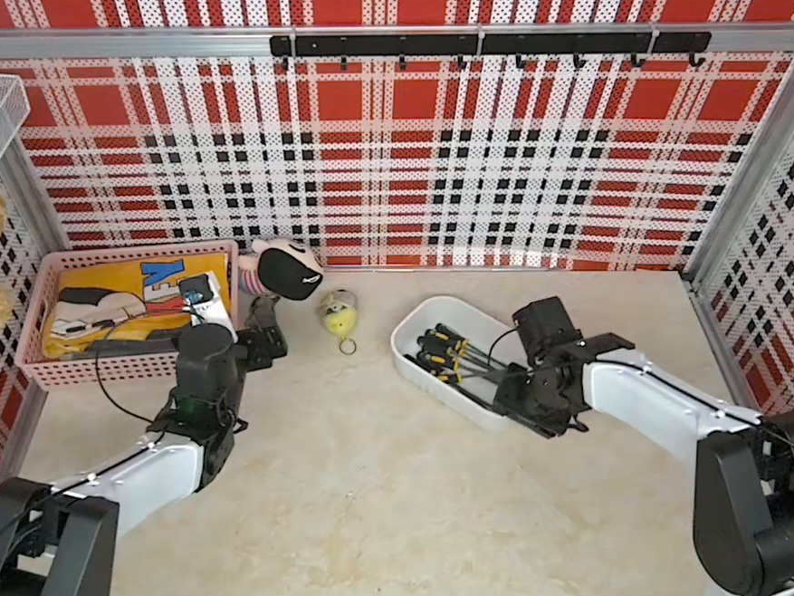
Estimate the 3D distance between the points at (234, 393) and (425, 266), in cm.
63.2
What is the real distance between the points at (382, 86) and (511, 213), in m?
0.36
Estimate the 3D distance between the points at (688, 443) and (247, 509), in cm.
60.1
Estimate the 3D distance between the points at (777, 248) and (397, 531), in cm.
75.0
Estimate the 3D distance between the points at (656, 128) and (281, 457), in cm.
78.7
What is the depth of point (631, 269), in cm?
127.8
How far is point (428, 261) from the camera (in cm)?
128.4
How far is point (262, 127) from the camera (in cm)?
105.3
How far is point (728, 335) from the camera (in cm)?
119.5
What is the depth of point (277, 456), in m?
1.00
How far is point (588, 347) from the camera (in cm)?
71.2
